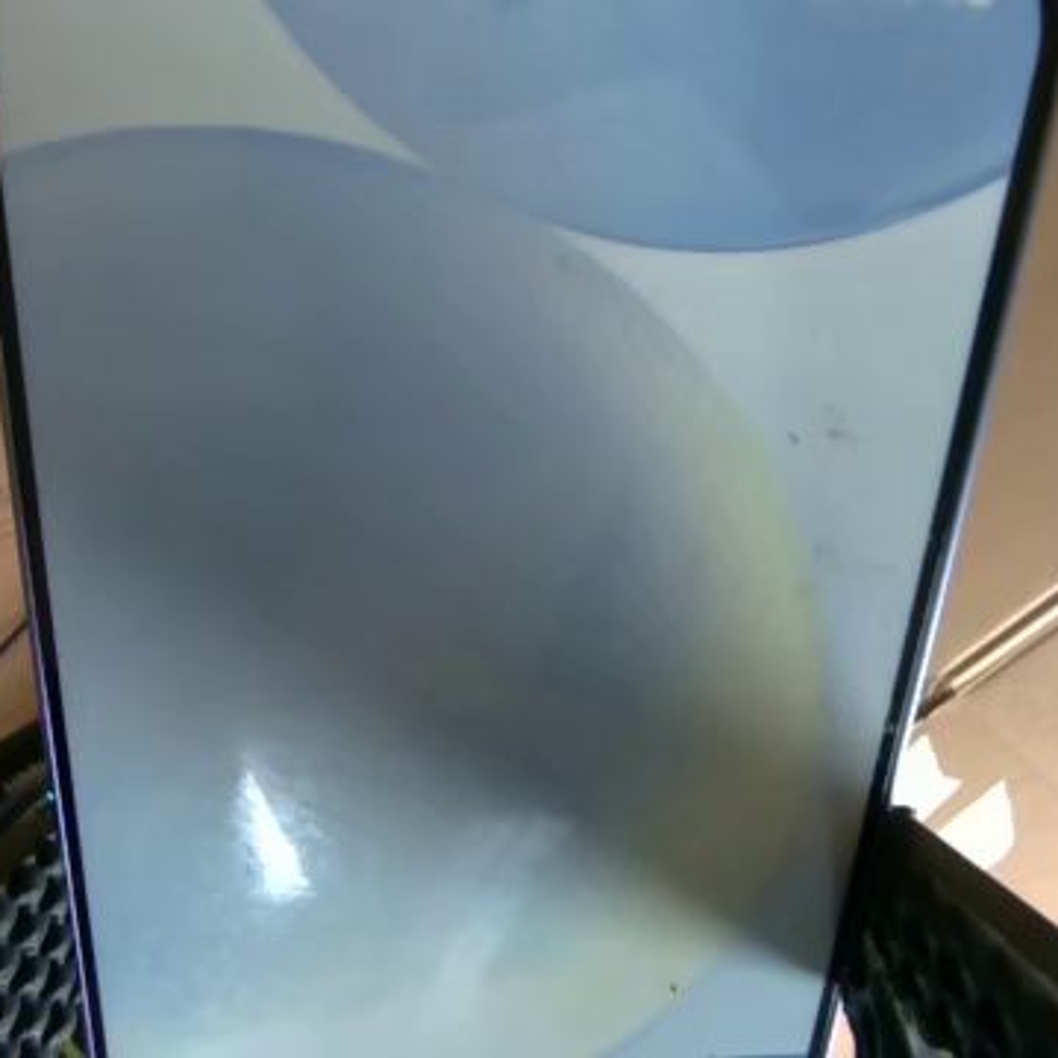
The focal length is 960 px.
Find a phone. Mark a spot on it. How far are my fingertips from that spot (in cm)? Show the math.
Where the fingertips would meet: at (427, 868), depth ≈ 9.5 cm
Phone: at (504, 283), depth ≈ 6.8 cm
Forward = object depth - fingertip depth = 6.8 - 9.5 = -2.7 cm
Right of the fingertips ≈ 0.6 cm
Down from the fingertips ≈ -5.1 cm
Distance = √(forward² + right² + down²) = √((-2.7)² + 0.6² + (-5.1)²) = 5.8 cm
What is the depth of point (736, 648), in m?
0.078
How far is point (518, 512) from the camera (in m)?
0.075
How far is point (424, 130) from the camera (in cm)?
6.5
